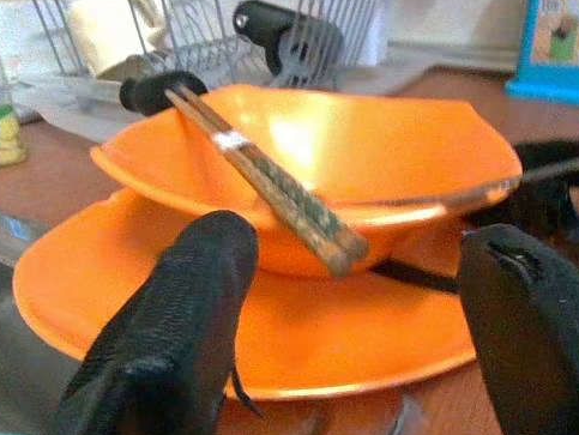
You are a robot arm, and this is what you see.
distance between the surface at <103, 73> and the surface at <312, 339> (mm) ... 397
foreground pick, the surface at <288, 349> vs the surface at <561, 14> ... surface at <288, 349>
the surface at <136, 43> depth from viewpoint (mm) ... 462
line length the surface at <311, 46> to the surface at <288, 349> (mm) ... 395
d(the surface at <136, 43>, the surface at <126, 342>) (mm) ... 455
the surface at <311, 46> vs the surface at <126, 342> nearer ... surface at <126, 342>
